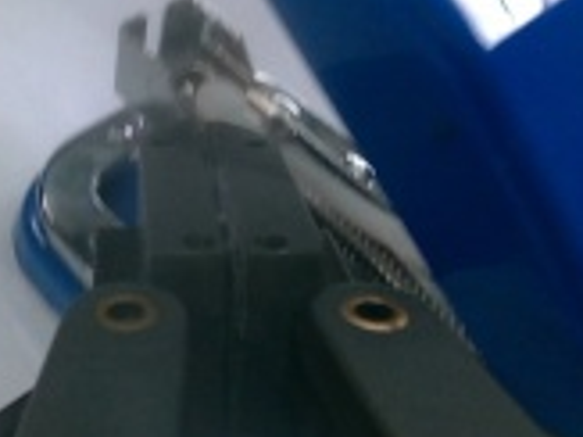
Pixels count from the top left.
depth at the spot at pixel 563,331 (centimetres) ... 8.6
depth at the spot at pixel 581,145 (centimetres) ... 8.4
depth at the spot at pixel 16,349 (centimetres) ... 12.2
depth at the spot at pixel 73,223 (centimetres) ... 11.8
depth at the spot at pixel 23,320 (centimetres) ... 12.5
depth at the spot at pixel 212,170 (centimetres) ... 8.6
